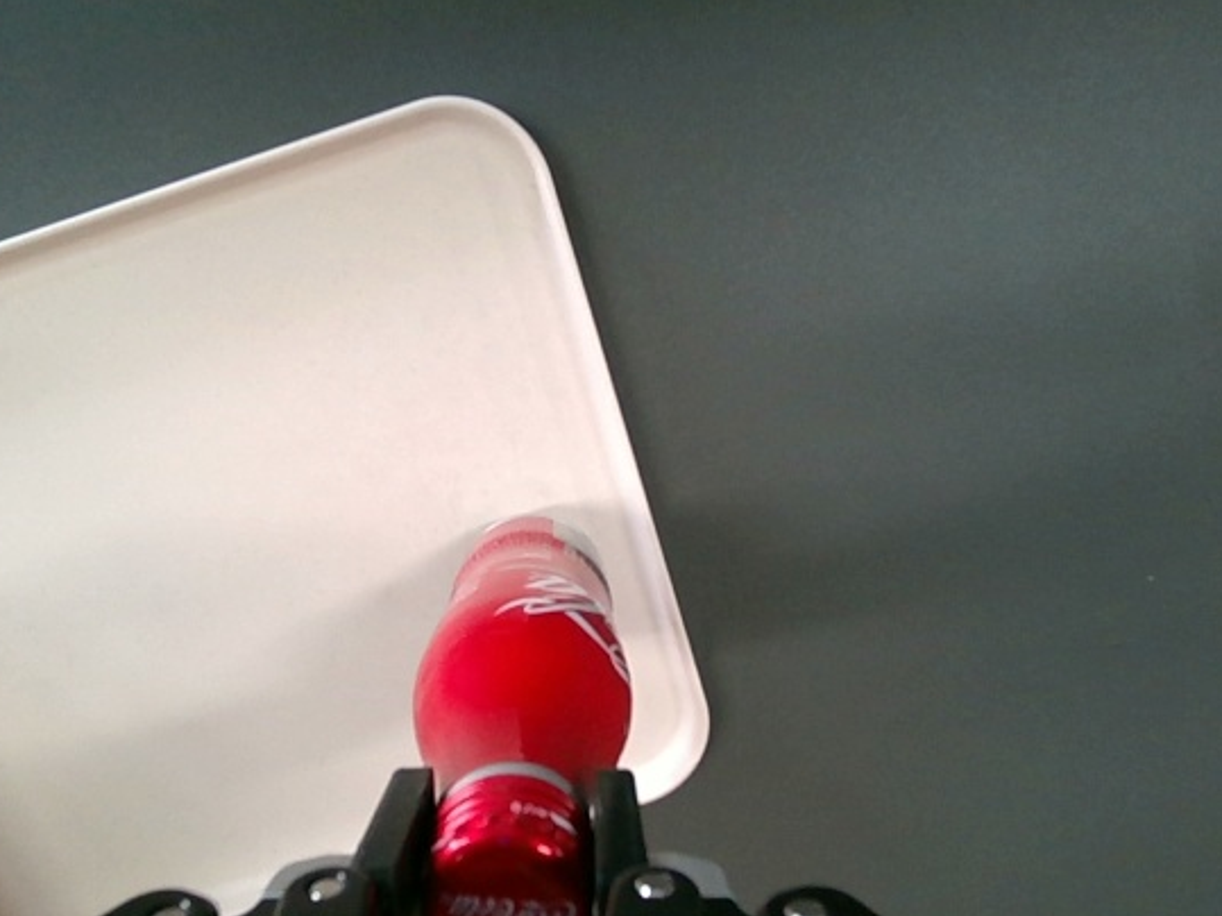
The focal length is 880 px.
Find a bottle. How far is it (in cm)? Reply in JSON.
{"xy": [524, 692], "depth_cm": 17.4}
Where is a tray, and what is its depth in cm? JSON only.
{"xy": [171, 450], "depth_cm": 30.9}
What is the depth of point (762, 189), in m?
0.298
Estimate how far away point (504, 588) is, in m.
0.210
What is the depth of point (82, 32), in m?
0.281
